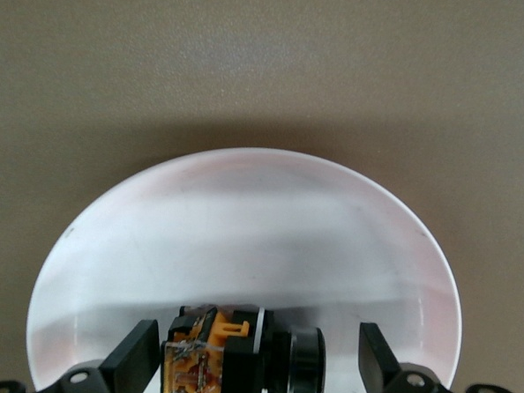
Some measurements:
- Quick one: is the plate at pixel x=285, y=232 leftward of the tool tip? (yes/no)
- no
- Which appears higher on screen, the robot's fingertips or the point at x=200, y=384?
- the robot's fingertips
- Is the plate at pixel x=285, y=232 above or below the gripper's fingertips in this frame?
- above
